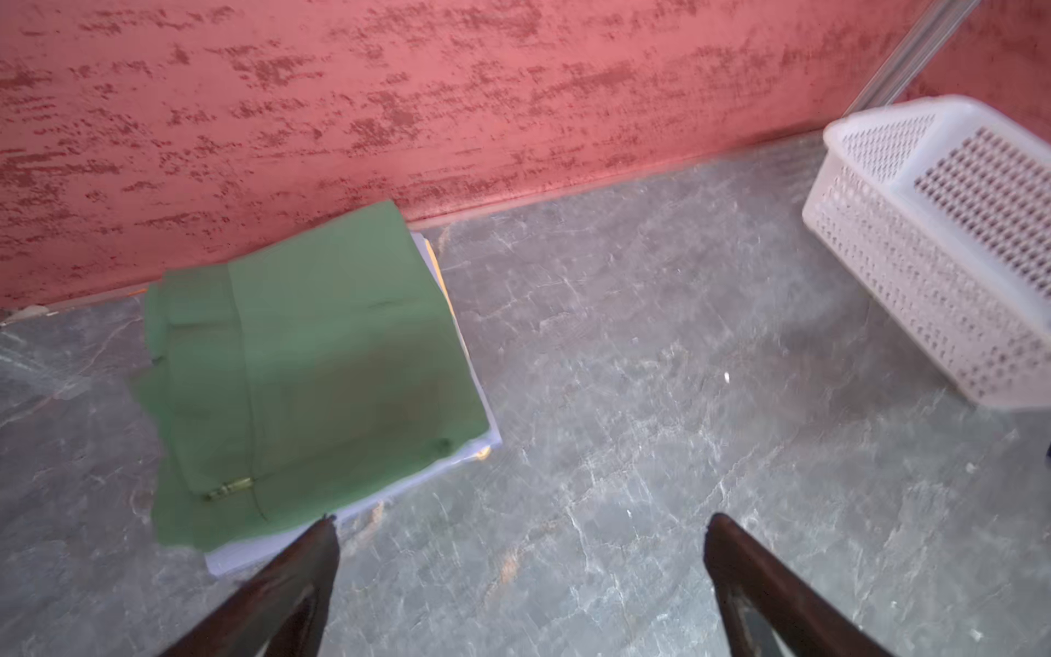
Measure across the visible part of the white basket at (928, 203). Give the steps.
Physical span ~ 30.5 cm
Edge pixels: (927, 99), (927, 352)
Apparent span = 352 - 99 = 253 px
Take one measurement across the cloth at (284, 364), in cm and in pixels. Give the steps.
Physical span ~ 19.5 cm
Edge pixels: (248, 255), (332, 509)
Apparent span = sqrt((332 - 248)**2 + (509 - 255)**2) = 268 px
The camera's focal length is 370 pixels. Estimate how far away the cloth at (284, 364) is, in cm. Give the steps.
Depth = focal length * physical span / apparent span = 370 * 19.5 / 268 = 26.9 cm
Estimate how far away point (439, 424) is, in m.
0.247
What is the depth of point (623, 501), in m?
0.319
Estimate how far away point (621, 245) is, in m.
0.460
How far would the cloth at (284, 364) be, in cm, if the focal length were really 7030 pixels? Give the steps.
Depth = focal length * physical span / apparent span = 7030 * 19.5 / 268 = 511.5 cm
